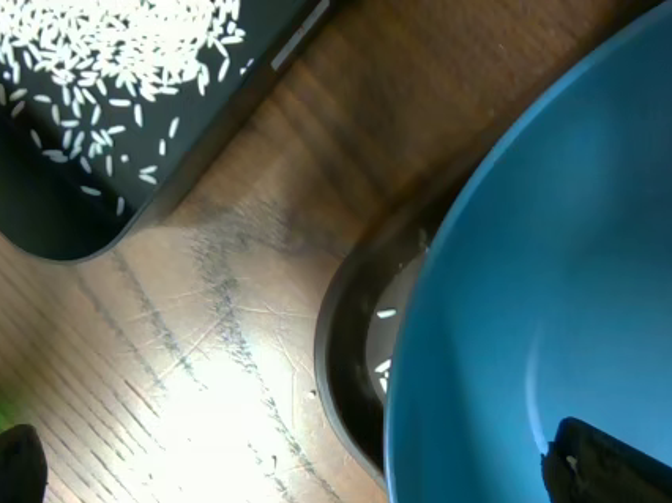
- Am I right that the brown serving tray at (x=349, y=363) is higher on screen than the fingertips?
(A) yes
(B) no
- (A)
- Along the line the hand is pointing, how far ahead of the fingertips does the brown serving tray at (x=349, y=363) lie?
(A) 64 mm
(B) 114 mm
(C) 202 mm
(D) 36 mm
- (A)
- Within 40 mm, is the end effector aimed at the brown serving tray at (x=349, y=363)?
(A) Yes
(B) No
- (A)
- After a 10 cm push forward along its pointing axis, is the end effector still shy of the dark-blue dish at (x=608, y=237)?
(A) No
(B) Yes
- (A)
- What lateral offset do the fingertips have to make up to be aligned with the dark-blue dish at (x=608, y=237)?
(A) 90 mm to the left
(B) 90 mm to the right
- (B)
